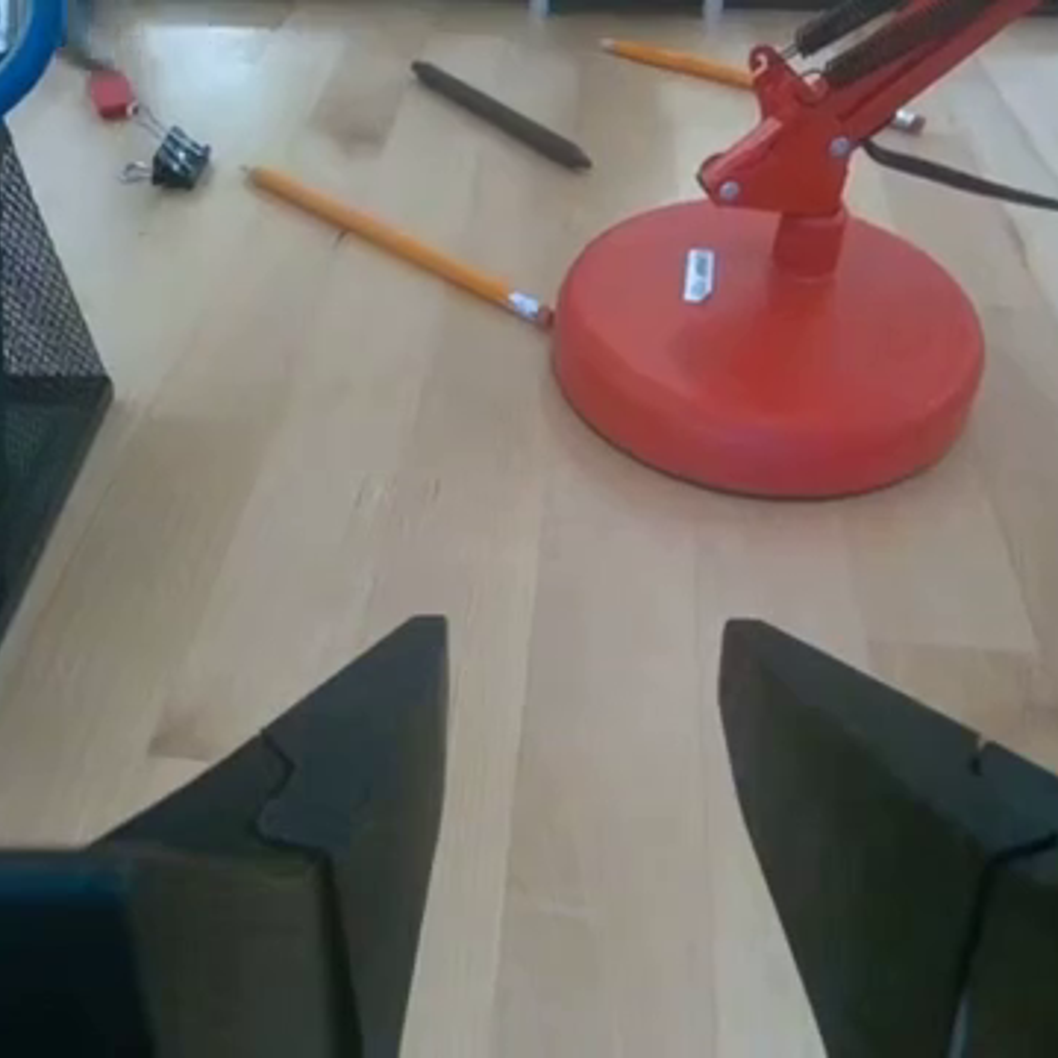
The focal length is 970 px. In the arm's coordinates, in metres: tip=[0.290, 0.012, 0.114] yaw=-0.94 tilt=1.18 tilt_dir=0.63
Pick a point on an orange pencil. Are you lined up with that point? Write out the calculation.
Orange pencil: pixel (480, 283)
Going straight down, the gripper lands: below the image
Offset right in the image ≈ -0.018 m
Offset up in the image ≈ 0.275 m
Image right, in the arm's axes = (cos(yaw), sin(yaw)) = (cos(-0.94), sin(-0.94)) = (0.590, -0.808)
Image up, in the arm's axes = (-sin(yaw), cos(yaw)) = (0.808, 0.590)
Move = offset right * image right + offset up * image up = -0.018 * (0.590, -0.808) + 0.275 * (0.808, 0.590) = (0.212, 0.177) m
Target = tip + move = (0.290, 0.012) + (0.212, 0.177) = (0.502, 0.189) m
Distance to move = sqrt(0.212^2 + 0.177^2) = 0.276 m
Lined up (within 0.02 m)? 0.276 >= 0.02, so no
